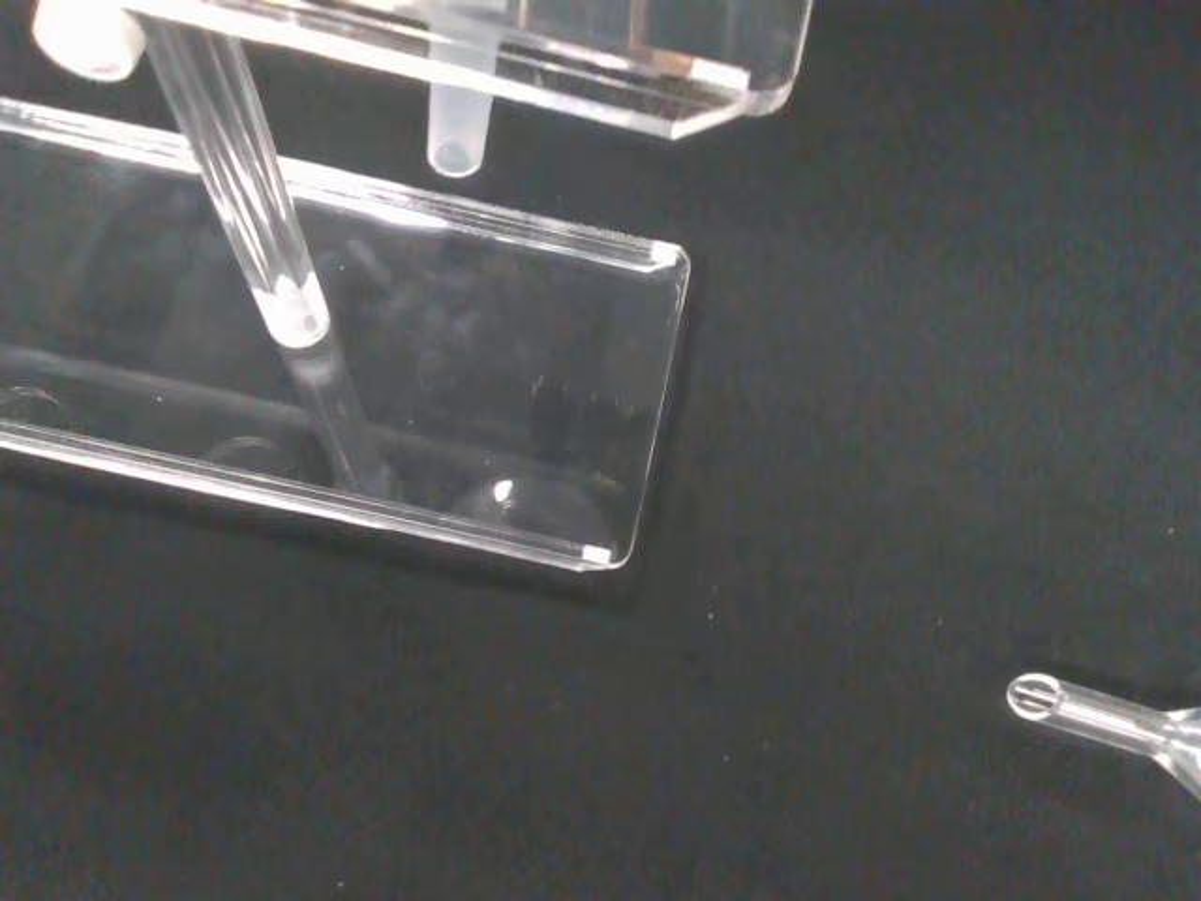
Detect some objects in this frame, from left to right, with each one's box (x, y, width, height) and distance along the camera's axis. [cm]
1. white plastic tube: [428, 0, 77, 178], 19.2 cm
2. translucent plastic tube: [1008, 674, 193, 126], 28.0 cm

